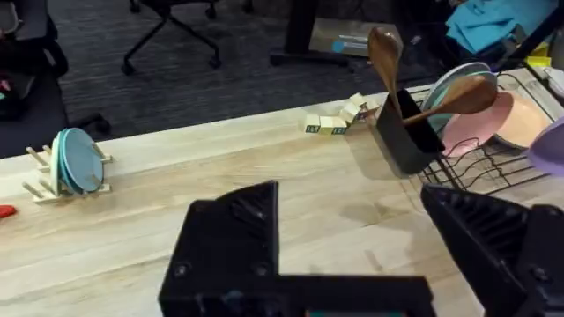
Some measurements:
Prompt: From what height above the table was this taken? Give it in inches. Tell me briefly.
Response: The camera is at 23.6 in.

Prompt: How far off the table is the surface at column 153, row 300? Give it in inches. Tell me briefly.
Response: It's 0.0 in up.

